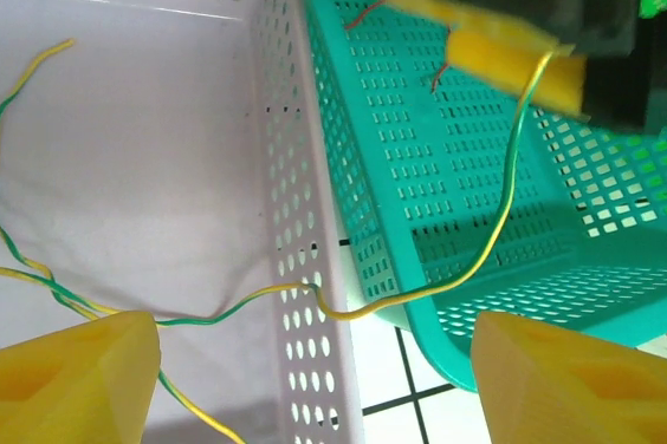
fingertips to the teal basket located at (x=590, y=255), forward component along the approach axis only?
219 mm
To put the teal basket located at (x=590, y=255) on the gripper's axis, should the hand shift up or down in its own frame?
down
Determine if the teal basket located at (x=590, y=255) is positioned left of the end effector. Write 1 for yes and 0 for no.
0
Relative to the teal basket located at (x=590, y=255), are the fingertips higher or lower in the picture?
lower
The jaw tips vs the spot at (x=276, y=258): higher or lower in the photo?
lower
